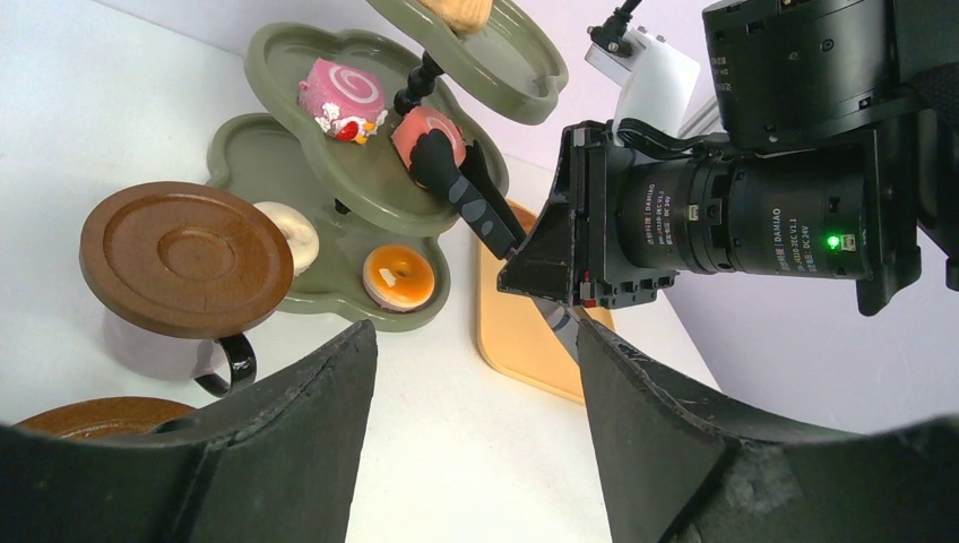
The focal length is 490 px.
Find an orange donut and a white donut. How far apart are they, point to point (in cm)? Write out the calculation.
Orange donut: pixel (397, 270), depth ≈ 46.1 cm
White donut: pixel (294, 223), depth ≈ 41.8 cm
Gap across the image ≈ 9.1 cm
Depth gap = 46.1 − 41.8 = 4.3 cm
Total distance = √(gap across the image² + depth gap²) = √(9.1² + 4.3²) = 10.1 cm
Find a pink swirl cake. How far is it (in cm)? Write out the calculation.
Pixel: (340, 91)
Opposite edges: (300, 90), (386, 115)
Span in pixels = √((386 − 300)² + (115 − 90)²) = 90 px
Actual span ≈ 6.3 cm
Depth = focal length × actual span ÷ span in pixels = 490 × 6.3 ÷ 90 = 34.3 cm
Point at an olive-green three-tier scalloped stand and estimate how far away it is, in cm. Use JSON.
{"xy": [281, 163], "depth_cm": 49.6}
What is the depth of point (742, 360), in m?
0.80
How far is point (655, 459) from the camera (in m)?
0.08
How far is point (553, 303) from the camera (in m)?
0.29
